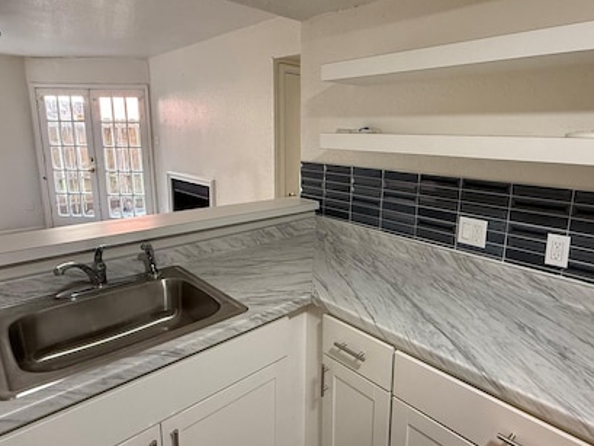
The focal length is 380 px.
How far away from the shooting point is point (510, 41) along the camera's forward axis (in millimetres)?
1008

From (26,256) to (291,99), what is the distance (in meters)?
2.31

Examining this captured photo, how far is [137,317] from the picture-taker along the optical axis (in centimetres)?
145

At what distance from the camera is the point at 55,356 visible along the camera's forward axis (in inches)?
50.3

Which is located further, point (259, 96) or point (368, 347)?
point (259, 96)

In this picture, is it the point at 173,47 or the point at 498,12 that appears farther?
the point at 173,47

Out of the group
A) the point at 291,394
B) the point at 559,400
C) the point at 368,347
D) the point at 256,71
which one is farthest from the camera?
the point at 256,71

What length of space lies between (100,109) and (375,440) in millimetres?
5422

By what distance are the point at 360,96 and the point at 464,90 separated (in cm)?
50

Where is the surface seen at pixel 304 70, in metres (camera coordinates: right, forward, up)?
(0.05, 1.97, 0.80)

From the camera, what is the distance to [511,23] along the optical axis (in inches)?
47.3

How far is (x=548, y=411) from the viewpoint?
2.58 ft

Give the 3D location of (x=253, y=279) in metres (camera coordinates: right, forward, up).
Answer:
(-0.16, 1.47, -0.21)

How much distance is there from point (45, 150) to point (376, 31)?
541 centimetres

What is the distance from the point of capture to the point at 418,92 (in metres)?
1.51

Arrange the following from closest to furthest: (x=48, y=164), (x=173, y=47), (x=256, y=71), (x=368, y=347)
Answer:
1. (x=368, y=347)
2. (x=256, y=71)
3. (x=173, y=47)
4. (x=48, y=164)

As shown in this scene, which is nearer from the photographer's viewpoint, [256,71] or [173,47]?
[256,71]

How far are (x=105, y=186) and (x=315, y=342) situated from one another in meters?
5.11

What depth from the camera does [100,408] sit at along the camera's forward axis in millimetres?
952

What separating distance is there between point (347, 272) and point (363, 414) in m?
0.50

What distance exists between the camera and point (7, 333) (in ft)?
3.72

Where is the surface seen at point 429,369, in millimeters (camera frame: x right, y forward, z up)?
(355, 1016, -386)

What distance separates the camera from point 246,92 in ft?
11.0
